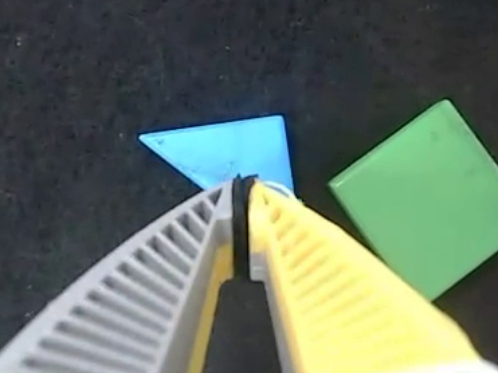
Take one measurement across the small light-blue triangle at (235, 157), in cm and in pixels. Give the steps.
Real size ~ 2.8 cm
Edges: (172, 166), (289, 151)
Size in the image = sqrt((289 - 172)**2 + (166 - 151)**2) = 118 px
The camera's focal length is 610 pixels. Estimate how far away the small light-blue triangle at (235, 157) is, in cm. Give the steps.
Depth = focal length * real size / size in the image = 610 * 2.8 / 118 = 14.5 cm
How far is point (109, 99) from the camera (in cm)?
14.9
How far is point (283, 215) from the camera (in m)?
0.115
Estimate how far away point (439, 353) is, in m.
0.080
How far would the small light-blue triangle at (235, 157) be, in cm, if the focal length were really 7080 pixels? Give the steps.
Depth = focal length * real size / size in the image = 7080 * 2.8 / 118 = 168.0 cm
